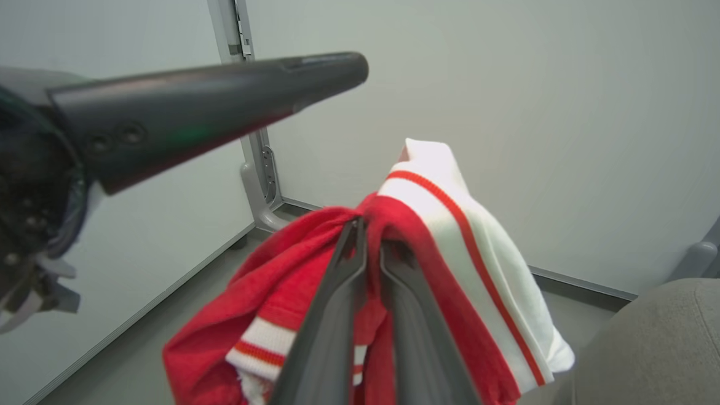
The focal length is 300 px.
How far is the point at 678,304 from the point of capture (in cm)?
30.4

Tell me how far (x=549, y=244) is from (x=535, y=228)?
46mm

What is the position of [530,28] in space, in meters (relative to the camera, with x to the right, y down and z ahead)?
(0.268, -0.273, 0.457)

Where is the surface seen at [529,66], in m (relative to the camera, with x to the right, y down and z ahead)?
(0.280, -0.224, 0.484)

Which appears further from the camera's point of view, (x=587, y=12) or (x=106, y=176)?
(x=587, y=12)

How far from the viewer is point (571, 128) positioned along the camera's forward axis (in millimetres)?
503

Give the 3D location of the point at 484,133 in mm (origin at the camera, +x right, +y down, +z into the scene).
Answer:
(239, -131, 571)

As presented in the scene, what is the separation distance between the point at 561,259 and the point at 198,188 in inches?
30.55

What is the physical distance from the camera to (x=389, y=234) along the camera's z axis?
3.73 inches

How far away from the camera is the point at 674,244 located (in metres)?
0.52

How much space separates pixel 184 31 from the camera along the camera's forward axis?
20.29 inches

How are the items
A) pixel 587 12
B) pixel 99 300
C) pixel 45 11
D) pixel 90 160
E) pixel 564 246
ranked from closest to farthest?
pixel 90 160 < pixel 45 11 < pixel 587 12 < pixel 99 300 < pixel 564 246

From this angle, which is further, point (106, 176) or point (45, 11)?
point (45, 11)

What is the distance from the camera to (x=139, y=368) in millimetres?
562

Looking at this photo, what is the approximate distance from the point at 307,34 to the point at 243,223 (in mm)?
469

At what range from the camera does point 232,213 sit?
0.73 metres

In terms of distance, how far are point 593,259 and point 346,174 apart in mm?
564

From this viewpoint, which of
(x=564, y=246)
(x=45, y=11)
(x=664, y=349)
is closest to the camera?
(x=664, y=349)

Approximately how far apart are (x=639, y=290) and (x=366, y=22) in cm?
75.5

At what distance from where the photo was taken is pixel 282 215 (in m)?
0.94

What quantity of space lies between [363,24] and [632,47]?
0.43 meters

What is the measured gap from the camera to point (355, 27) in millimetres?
569
